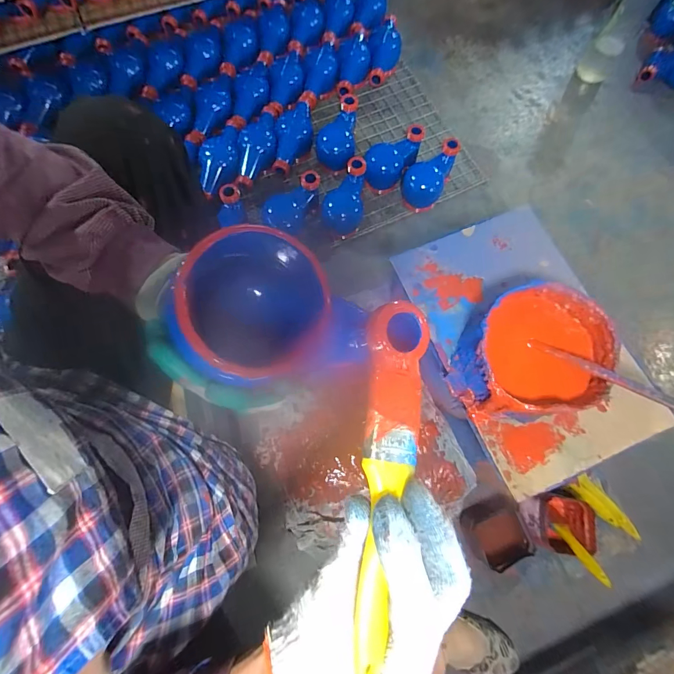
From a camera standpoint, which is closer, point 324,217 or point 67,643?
point 67,643

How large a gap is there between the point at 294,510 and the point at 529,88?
1.197 metres

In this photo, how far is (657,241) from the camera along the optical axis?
0.856 meters

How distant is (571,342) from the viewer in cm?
47.2

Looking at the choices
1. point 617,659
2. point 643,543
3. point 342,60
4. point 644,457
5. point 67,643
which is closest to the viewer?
point 67,643

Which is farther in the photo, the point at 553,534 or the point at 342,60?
the point at 342,60

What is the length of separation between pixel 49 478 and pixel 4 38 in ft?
3.892

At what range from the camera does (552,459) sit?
1.551 ft

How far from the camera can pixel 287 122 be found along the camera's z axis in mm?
824

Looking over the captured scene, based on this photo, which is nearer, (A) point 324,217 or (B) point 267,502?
(B) point 267,502

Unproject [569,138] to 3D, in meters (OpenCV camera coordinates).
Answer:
(0.603, -0.515, 0.931)

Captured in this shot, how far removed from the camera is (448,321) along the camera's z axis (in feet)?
1.741

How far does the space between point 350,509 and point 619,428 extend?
45.8cm

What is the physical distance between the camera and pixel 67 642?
176mm

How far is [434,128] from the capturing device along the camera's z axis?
0.942 m

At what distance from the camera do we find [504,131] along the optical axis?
937mm

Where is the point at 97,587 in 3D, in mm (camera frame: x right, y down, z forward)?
(-133, 140, 199)

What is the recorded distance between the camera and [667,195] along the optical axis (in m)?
0.869

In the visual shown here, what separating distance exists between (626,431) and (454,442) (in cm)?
27.6

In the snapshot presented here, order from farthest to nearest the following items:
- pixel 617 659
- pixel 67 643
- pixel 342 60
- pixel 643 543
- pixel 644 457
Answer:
1. pixel 342 60
2. pixel 644 457
3. pixel 643 543
4. pixel 617 659
5. pixel 67 643

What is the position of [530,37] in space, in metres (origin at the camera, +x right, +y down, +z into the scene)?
(0.553, -0.855, 1.023)

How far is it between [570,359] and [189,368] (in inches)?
17.03

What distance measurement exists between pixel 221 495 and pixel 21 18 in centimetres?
118.2
